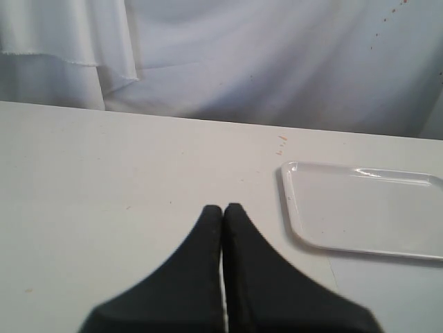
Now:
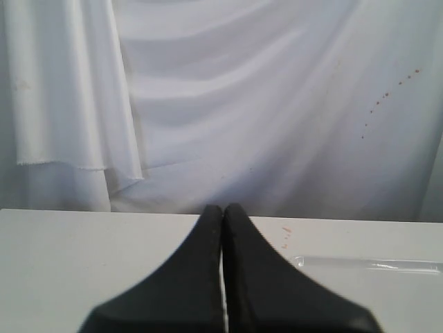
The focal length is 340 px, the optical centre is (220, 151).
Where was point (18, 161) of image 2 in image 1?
[4, 51]
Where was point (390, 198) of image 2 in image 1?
[387, 115]
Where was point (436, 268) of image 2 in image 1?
[427, 179]
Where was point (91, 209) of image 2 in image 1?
[84, 106]
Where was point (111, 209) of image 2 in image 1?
[106, 108]
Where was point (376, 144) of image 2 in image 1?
[384, 57]
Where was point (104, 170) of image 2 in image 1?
[96, 67]
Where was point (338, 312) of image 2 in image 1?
on the gripper
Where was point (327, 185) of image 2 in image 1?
[327, 98]
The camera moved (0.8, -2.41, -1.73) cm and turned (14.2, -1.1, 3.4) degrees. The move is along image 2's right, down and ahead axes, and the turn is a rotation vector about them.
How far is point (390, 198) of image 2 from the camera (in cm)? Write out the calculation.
In image 1: (387, 115)
Lens distortion: small
Without the rotation = (387, 115) rotated by (-14.2, 1.1, -3.4) degrees = (395, 190)
Parallax in y = 190 - 198 = -8 px, too small to triangulate
Depth by eye ~ 93.6 cm
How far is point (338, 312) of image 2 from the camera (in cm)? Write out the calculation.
In image 1: it moves with the camera, so can't triangulate
Depth by eye ~ 5.6 cm
